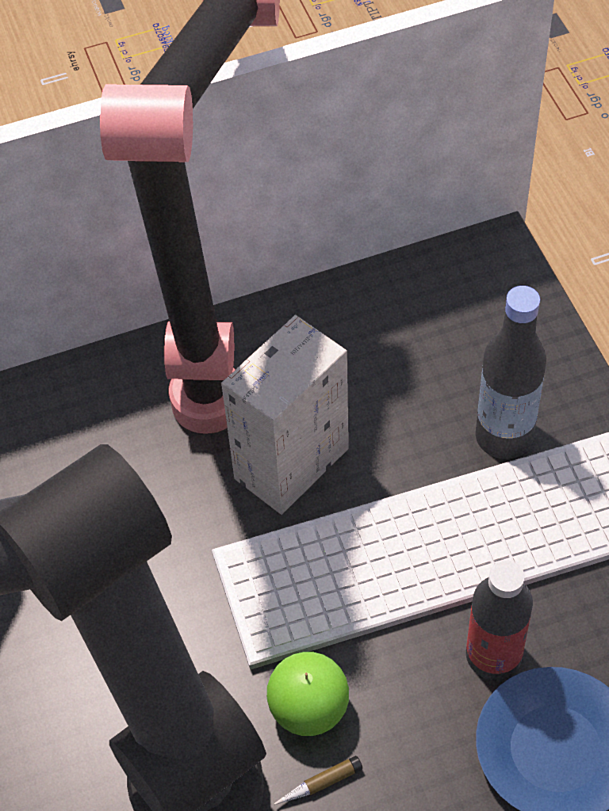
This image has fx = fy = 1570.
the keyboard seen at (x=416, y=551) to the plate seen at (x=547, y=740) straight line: 0.22m
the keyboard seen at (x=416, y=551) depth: 1.53m
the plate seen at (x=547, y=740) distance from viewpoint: 1.43m
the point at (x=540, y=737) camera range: 1.44m
